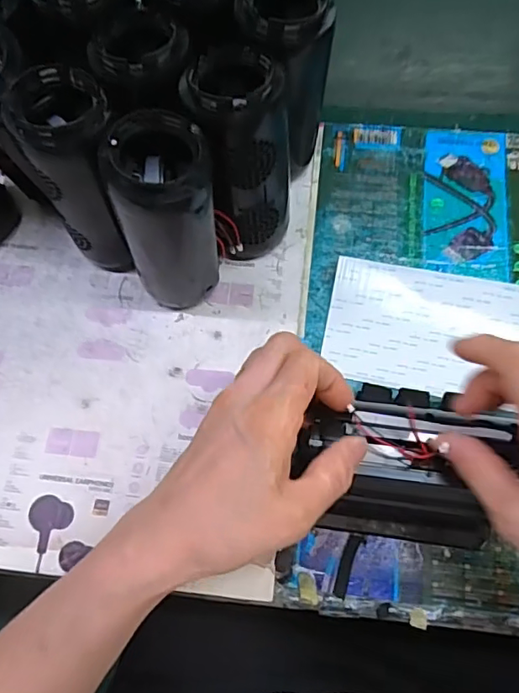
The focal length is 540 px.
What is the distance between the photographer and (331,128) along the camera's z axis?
475 mm

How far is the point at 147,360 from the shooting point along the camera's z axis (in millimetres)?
407

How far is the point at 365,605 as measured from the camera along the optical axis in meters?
0.34

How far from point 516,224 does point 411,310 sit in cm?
12.0

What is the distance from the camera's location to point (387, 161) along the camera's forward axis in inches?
18.24

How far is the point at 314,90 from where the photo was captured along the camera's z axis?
1.273 feet

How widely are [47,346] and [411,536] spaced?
0.971 feet

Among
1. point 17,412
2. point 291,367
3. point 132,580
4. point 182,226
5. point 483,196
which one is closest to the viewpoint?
point 132,580

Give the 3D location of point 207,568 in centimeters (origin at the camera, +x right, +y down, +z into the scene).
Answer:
(-2.5, 10.8, 26.4)

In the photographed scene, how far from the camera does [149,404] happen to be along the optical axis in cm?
39.3

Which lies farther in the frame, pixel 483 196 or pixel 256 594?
pixel 483 196

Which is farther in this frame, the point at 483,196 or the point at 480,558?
the point at 483,196

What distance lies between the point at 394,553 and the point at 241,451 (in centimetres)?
15.1

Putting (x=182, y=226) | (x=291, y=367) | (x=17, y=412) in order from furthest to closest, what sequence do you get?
(x=17, y=412) → (x=182, y=226) → (x=291, y=367)

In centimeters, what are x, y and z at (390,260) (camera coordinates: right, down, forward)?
(10.5, -6.8, 43.1)

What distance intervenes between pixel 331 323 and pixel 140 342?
145 millimetres

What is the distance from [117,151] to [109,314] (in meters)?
0.15

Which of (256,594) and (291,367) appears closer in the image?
(291,367)

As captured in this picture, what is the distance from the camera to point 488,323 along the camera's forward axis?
402 mm

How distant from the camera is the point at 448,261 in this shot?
0.43 metres

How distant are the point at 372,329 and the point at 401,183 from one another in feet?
0.45

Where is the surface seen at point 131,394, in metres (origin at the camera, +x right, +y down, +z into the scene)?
(-0.094, 0.035, 0.397)

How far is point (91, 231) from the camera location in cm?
38.6
